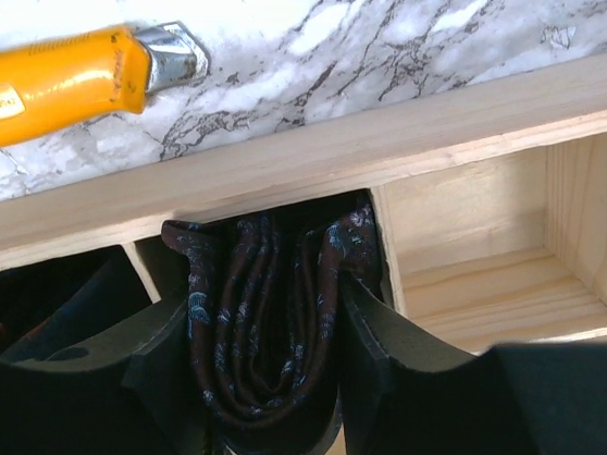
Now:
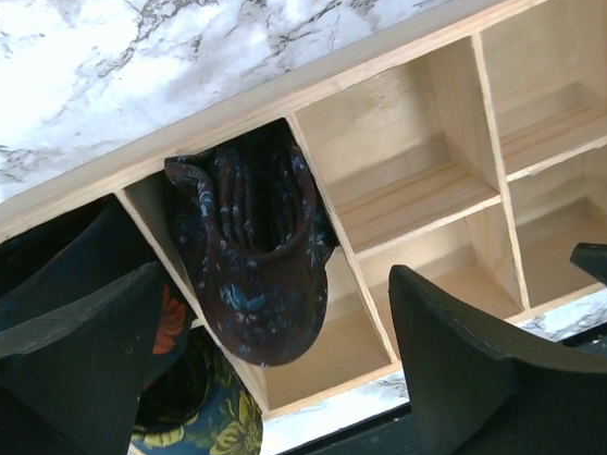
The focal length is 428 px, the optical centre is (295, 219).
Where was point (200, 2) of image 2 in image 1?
[228, 127]
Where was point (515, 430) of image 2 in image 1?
on the gripper
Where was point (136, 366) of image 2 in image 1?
on the gripper
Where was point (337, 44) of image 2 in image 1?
hidden
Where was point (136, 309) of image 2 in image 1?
on the gripper
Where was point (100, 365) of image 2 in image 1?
on the gripper
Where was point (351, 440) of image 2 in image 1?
out of view
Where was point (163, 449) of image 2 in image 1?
out of view
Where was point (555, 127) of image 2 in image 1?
out of view
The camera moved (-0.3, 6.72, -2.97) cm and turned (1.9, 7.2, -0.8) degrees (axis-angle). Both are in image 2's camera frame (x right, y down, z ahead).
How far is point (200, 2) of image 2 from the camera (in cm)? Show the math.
Match in image 1: (228, 127)
Lens distortion: small
Without the rotation = (228, 127) rotated by (-1.9, -7.2, 0.8) degrees = (173, 138)
Parallax in y = 138 - 2 = 136 px
Pixels from centre = 138 - 219 = -81 px
Depth = (focal length * move down - pixels from centre * move ahead) / parallax = (428 * 6.72 - (-81) * (-2.97)) / 136 = (2876.16 - 240.57) / 136 = 2635.59 / 136 = 19.4 cm
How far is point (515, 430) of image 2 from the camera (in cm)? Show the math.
Match in image 1: it moves with the camera, so can't triangulate
Estimated depth ~ 6.4 cm
